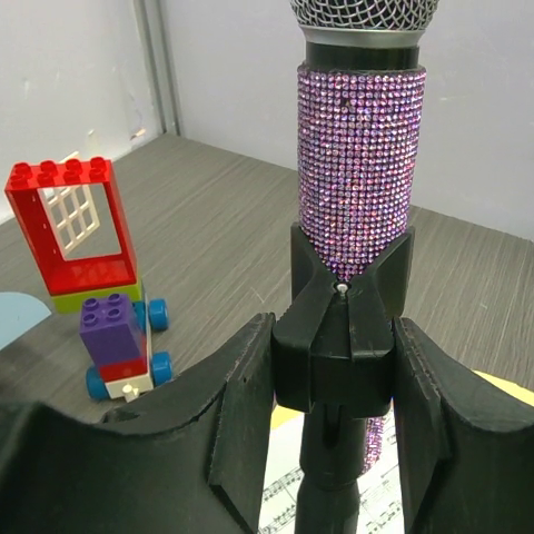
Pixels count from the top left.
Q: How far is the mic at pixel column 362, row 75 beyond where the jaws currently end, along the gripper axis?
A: In the gripper's forward direction, the gap from the tips to the mic at pixel column 362, row 75 measures 46 mm.
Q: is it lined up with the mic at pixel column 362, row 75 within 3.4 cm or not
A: No.
